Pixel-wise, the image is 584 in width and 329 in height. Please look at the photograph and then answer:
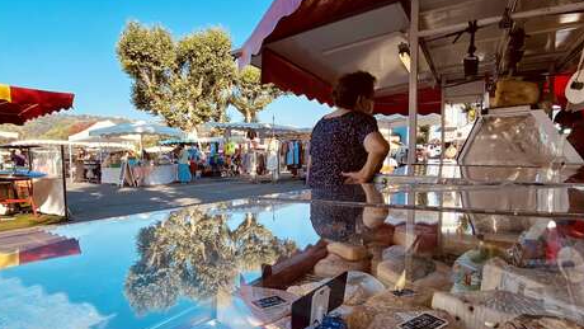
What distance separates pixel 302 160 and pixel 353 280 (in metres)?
16.3

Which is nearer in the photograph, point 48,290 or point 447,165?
point 48,290

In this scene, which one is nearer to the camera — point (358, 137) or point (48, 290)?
point (48, 290)

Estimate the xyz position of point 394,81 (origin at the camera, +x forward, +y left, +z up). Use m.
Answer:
(6.36, -1.55, 1.26)

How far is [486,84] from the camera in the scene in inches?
216

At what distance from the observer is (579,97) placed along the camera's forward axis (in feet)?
9.61

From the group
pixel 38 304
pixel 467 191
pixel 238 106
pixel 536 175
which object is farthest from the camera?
pixel 238 106

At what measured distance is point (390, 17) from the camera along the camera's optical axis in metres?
3.71

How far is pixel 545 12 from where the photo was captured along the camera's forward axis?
114 inches

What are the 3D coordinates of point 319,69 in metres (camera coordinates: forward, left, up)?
(4.98, -0.32, 1.17)

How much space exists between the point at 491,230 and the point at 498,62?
12.6 ft

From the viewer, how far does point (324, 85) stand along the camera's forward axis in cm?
553

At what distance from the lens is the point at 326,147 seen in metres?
2.37

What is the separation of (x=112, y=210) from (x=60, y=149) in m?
1.95

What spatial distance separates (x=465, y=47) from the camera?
4771 millimetres

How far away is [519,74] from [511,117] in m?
1.84

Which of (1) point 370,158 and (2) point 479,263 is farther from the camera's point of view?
(1) point 370,158

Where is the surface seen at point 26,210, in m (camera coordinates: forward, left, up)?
(7.40, 5.41, -0.92)

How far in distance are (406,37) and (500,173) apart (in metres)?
2.23

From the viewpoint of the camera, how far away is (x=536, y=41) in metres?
4.53

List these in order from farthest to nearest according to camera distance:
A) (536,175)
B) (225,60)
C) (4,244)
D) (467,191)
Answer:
(225,60)
(536,175)
(467,191)
(4,244)

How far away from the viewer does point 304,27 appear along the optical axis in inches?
134

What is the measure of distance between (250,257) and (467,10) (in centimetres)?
370
